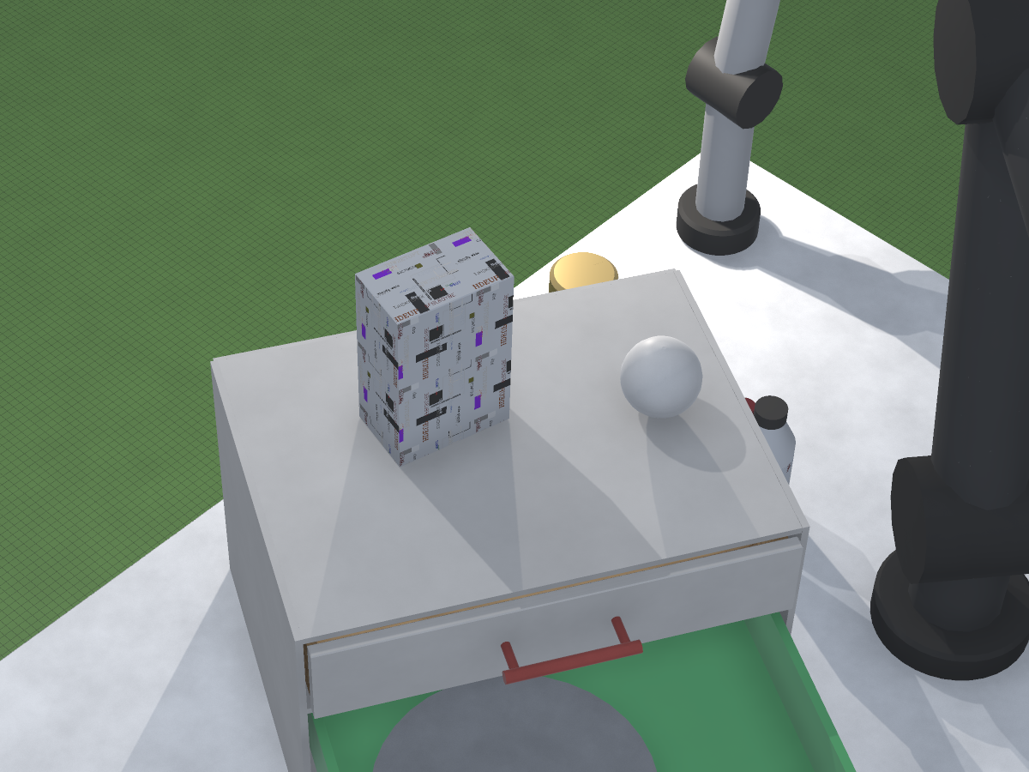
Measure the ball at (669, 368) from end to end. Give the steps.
Real size ≈ 6.5 cm
Edges: (632, 406), (690, 348)
Size in the image = √((690 - 632)² + (406 - 348)²) = 82 px
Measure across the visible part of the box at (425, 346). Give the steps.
Real size ≈ 12.0 cm
Edges: (358, 349), (511, 344)
Size in the image = √((511 - 358)² + (349 - 344)²) = 153 px
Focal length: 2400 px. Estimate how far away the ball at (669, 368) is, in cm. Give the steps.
Depth = focal length · real size / size in the image = 2400 · 6.5 / 82 = 190.2 cm
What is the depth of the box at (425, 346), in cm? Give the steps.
Depth = focal length · real size / size in the image = 2400 · 12.0 / 153 = 188.2 cm
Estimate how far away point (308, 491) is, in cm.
189.1
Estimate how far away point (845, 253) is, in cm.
249.3
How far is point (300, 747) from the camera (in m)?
1.896
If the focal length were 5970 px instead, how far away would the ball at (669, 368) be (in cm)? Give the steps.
Depth = focal length · real size / size in the image = 5970 · 6.5 / 82 = 473.2 cm
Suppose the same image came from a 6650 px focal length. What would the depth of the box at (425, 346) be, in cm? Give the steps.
Depth = focal length · real size / size in the image = 6650 · 12.0 / 153 = 521.6 cm
